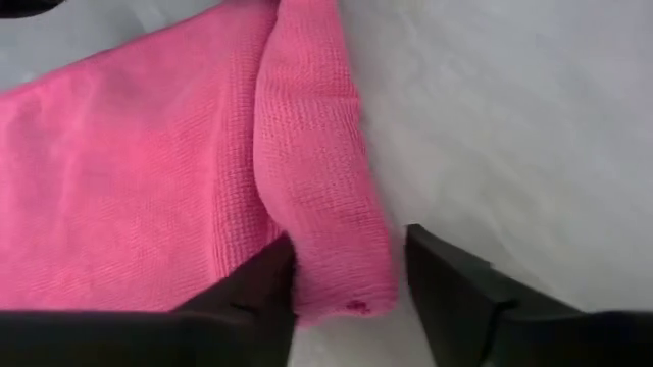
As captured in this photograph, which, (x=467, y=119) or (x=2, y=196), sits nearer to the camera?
(x=467, y=119)

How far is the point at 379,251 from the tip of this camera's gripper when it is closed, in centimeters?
1.4

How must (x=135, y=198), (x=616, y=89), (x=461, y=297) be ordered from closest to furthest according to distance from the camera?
(x=461, y=297)
(x=616, y=89)
(x=135, y=198)

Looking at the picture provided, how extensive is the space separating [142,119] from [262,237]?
86 millimetres

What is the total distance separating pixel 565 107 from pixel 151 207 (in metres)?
0.159

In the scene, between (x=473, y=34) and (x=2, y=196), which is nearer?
(x=473, y=34)

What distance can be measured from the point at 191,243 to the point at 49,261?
83 millimetres

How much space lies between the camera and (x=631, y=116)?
0.326 feet

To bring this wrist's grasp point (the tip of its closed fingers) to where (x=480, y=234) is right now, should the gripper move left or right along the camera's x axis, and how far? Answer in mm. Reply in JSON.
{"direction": "right", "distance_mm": 38}

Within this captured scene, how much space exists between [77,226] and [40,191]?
35 mm

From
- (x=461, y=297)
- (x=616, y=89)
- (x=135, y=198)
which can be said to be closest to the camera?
(x=461, y=297)

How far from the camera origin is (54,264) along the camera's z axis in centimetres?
15.2

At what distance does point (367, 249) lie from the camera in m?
0.096

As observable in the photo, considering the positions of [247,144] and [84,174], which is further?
[84,174]

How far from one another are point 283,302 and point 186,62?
4.95 inches

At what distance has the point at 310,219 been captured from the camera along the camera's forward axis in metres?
0.097

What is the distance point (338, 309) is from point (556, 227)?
7.0 cm

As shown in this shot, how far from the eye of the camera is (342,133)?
10.8 cm

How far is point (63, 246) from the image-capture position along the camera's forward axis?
0.501 ft

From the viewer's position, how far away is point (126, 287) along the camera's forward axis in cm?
13.5

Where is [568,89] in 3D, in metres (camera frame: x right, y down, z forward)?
(0.078, -0.032, 0.106)

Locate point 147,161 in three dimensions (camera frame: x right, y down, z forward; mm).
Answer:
(-79, -11, 143)

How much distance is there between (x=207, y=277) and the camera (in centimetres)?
12.0

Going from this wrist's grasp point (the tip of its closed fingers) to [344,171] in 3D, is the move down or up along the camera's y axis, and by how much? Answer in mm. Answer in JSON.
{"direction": "up", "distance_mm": 24}

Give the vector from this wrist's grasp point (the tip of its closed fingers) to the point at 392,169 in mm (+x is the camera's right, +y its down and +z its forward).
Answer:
(12, -25, 8)

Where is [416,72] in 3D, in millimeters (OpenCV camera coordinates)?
(32, -42, 122)

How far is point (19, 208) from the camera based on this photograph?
0.167 metres
